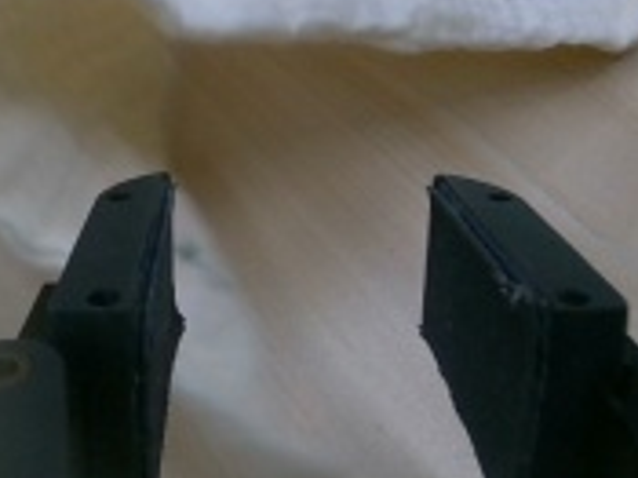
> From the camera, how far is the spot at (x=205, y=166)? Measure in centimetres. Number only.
19.1
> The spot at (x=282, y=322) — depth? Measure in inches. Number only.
6.5
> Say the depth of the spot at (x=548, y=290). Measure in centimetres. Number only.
7.6
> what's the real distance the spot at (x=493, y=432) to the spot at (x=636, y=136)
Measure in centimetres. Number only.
12.0
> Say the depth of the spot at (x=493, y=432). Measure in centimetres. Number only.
8.3
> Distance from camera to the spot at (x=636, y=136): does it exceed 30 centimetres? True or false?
False.
